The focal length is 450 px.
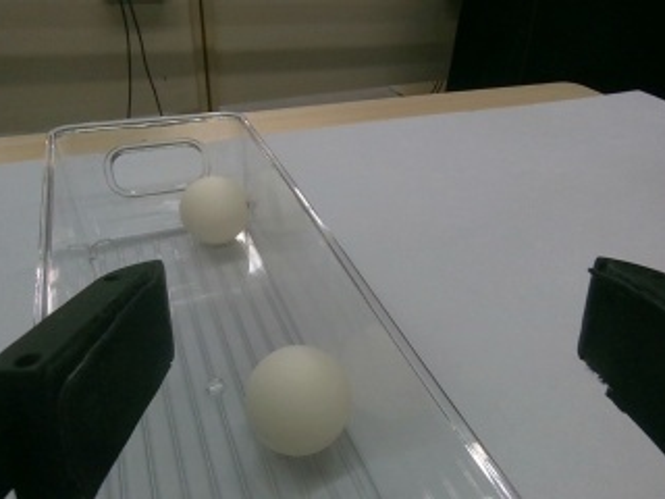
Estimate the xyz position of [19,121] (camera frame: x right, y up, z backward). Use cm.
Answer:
(-87.6, 35.8, -124.2)

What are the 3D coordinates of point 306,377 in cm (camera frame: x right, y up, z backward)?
(-0.9, -4.6, -16.2)

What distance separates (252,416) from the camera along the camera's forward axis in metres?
0.166

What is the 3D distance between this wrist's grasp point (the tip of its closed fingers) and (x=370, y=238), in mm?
184

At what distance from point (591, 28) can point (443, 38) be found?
69.8 centimetres

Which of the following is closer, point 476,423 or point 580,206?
point 476,423

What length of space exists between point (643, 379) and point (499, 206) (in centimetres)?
28.7

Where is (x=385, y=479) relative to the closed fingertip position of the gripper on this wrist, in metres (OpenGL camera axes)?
(0.011, -0.082, -0.061)

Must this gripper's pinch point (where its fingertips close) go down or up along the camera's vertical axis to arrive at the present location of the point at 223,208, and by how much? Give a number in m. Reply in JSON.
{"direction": "up", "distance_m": 0.029}

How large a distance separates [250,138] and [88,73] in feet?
4.184

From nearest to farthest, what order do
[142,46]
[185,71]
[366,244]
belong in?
[366,244] → [142,46] → [185,71]

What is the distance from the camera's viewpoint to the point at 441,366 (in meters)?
0.219

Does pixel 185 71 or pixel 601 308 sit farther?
pixel 185 71

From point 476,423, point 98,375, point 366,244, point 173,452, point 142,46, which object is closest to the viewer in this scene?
point 98,375

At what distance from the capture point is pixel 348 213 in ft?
1.036

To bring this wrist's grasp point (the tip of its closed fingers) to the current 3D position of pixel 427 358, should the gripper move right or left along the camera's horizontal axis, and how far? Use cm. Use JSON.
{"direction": "right", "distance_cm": 3.7}

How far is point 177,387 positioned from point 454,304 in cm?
15.1

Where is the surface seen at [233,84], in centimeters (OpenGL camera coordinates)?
(-31.9, 53.4, -144.7)

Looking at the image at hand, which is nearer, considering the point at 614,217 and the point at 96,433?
the point at 96,433

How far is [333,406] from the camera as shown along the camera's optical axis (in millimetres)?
162

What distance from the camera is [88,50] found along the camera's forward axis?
1.223 metres

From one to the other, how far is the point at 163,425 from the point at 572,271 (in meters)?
0.253

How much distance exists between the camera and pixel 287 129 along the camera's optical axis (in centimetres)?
44.9

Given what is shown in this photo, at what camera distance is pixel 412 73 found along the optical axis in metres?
1.697

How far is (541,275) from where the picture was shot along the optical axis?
28.2 centimetres

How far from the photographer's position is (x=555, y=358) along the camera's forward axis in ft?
0.754

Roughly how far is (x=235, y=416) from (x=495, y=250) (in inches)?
7.72
